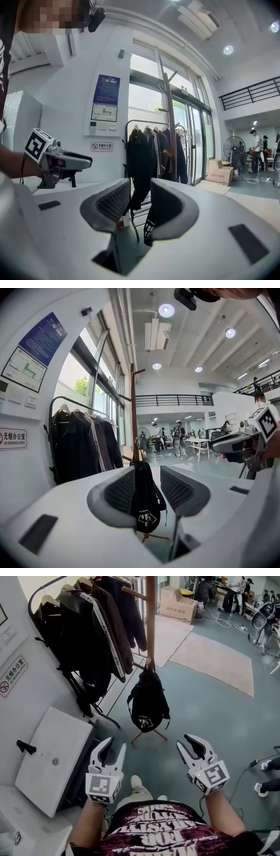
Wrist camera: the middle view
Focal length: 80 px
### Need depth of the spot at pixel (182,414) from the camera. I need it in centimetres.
Maybe 507.9cm.

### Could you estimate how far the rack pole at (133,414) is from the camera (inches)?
Depth: 19.8in.

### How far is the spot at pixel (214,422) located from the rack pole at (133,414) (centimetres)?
I get 673.8cm.

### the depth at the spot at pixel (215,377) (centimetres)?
Approximately 428.5cm.

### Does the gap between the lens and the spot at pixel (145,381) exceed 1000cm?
No

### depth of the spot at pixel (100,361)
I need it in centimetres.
It's about 163.9cm away.

